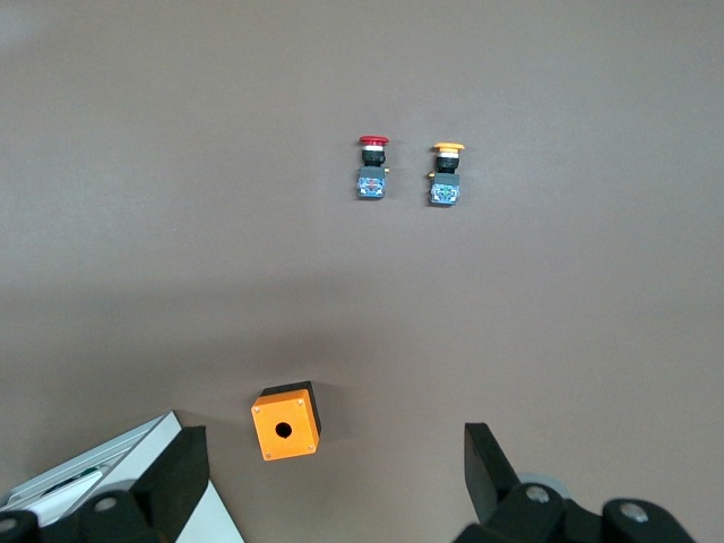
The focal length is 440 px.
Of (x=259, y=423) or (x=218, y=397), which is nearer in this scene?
(x=259, y=423)

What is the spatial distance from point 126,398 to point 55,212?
0.286 metres

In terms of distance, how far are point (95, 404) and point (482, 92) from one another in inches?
27.82

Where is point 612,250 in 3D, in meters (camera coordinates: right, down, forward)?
(0.334, -0.031, 0.586)

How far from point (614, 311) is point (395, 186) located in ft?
1.139

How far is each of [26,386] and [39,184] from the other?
30.0 centimetres

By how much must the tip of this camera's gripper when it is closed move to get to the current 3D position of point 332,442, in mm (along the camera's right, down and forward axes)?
(-37, 189, 478)

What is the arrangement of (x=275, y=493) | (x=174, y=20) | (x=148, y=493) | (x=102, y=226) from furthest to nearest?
(x=275, y=493), (x=102, y=226), (x=174, y=20), (x=148, y=493)

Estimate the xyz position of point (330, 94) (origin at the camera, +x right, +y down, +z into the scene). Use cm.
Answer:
(-4.4, -23.5, 57.4)

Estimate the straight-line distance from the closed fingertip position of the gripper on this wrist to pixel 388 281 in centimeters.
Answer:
44.6

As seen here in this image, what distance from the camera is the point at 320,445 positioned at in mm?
643

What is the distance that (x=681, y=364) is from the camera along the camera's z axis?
604 millimetres

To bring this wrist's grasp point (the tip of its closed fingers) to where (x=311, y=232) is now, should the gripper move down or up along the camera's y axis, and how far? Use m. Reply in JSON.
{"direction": "up", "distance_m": 0.116}

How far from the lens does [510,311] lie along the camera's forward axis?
23.77 inches

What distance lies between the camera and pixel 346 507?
65.5cm

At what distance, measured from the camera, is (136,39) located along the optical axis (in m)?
0.574

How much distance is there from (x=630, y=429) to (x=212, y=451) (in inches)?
24.02

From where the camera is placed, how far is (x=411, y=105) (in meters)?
0.572

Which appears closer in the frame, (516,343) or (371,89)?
(371,89)

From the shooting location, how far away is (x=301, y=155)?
0.587m

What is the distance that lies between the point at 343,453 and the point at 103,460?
12.70 inches

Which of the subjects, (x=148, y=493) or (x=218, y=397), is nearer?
(x=148, y=493)

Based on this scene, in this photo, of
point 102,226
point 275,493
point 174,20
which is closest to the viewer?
point 174,20

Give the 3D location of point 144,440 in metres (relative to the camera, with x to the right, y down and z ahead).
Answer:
(-0.278, 0.211, 0.548)

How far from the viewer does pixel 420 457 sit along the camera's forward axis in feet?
2.097

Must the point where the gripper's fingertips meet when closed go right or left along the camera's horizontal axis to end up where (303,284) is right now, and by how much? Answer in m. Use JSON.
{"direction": "left", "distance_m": 0.074}

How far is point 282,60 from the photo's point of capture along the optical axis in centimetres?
57.0
